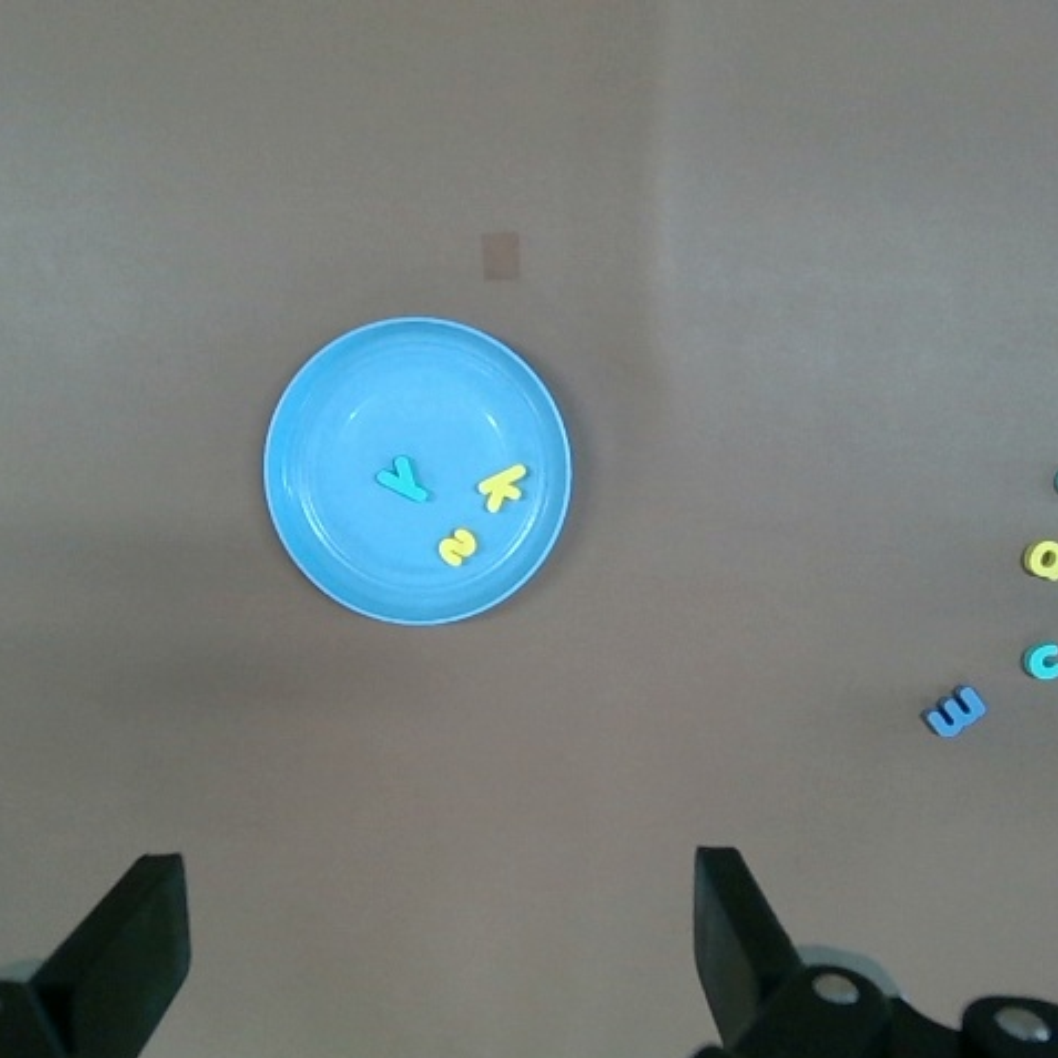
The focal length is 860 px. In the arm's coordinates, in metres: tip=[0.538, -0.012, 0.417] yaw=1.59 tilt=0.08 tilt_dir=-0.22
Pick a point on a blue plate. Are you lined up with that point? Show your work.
Blue plate: at (415, 442)
Spot straight below the gripper: (496, 529)
Error right in the picture ≈ -0.052 m
Error up in the picture ≈ 0.059 m
Picture right, in the arm's axes = (cos(yaw), sin(yaw)) = (cos(1.59), sin(1.59)) = (-0.019, 1.000)
Picture up, in the arm's axes = (-sin(yaw), cos(yaw)) = (-1.000, -0.019)
Move = error right × picture right + error up × picture up = -0.052 × (-0.019, 1.000) + 0.059 × (-1.000, -0.019) = (-0.058, -0.053) m
Goal = tip + move = (0.538, -0.012) + (-0.058, -0.053) = (0.480, -0.065) m
Length of the move = √((-0.058)² + (-0.053)²) = 0.079 m
Lined up (within 0.02 m)? 0.079 ≥ 0.02, so no
